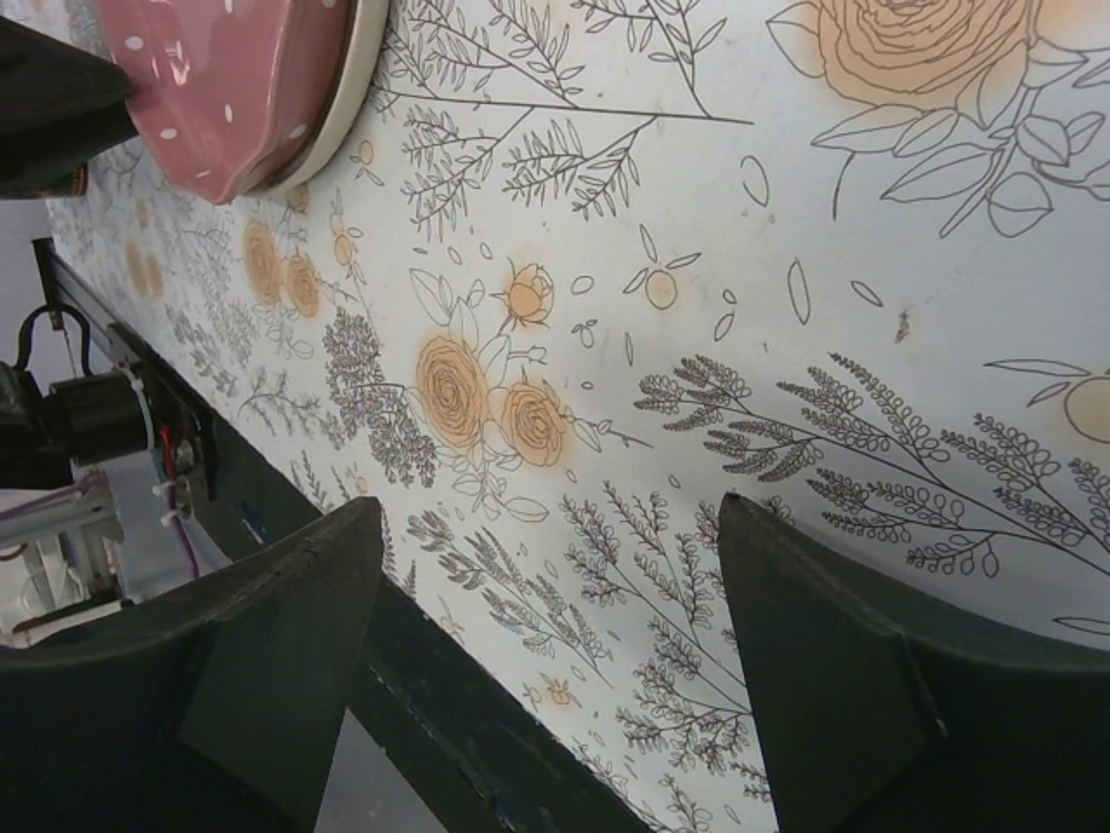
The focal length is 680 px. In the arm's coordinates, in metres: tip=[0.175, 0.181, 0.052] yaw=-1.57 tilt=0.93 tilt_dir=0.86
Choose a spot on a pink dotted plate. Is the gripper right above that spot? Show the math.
Pink dotted plate: at (233, 77)
Where the gripper would land: (663, 463)
Offset right in the image ≈ -0.184 m
Offset up in the image ≈ 0.108 m
Image right, in the arm's axes = (cos(yaw), sin(yaw)) = (cos(-1.57), sin(-1.57)) = (0.001, -1.000)
Image up, in the arm's axes = (-sin(yaw), cos(yaw)) = (1.000, 0.001)
Move = offset right × image right + offset up × image up = -0.184 × (0.001, -1.000) + 0.108 × (1.000, 0.001) = (0.108, 0.184) m
Goal = tip + move = (0.175, 0.181) + (0.108, 0.184) = (0.283, 0.365) m
Distance to move = √(0.108² + 0.184²) = 0.213 m
Lined up (within 0.02 m)? 0.213 ≥ 0.02, so no
